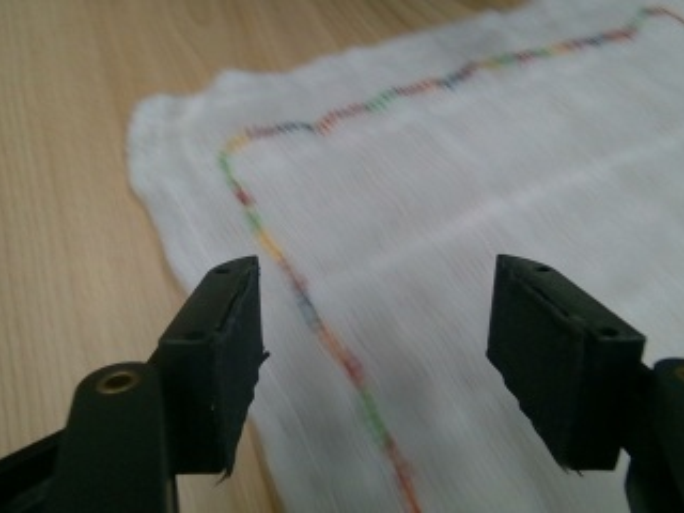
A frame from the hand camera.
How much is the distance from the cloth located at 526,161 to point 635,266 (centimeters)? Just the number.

5.1

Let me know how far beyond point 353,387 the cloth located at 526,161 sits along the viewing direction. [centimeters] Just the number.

4.1

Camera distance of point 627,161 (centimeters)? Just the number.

17.4

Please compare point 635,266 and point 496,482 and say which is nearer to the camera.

point 496,482

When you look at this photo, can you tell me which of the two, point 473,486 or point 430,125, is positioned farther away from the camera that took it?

point 430,125

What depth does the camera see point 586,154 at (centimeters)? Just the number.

17.4

